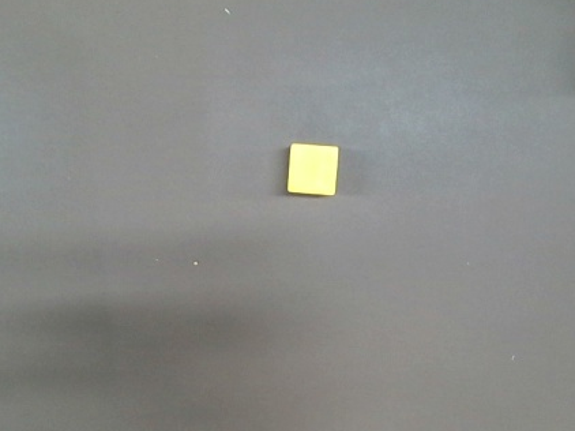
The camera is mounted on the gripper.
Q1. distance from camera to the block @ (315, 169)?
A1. 55 cm

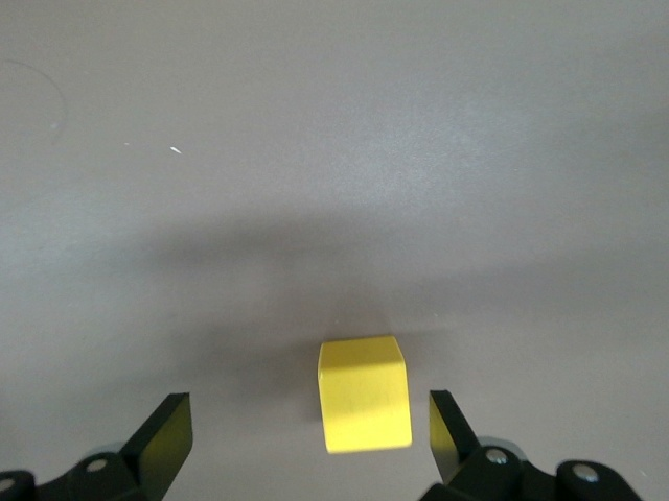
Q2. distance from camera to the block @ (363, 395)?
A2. 23 cm

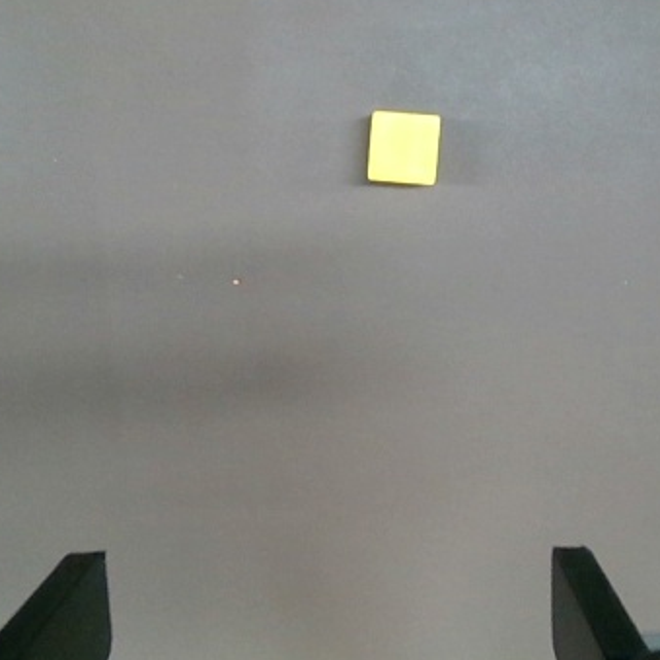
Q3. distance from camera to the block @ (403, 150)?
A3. 55 cm

